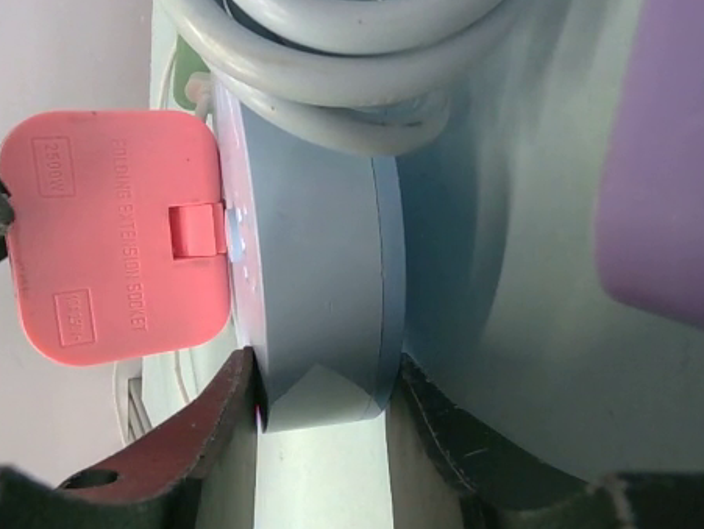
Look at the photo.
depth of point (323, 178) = 11.4 centimeters
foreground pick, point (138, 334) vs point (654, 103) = point (654, 103)
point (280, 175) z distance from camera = 11.2 centimeters
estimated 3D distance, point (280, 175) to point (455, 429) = 5.4 centimeters
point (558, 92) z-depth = 11.5 centimeters
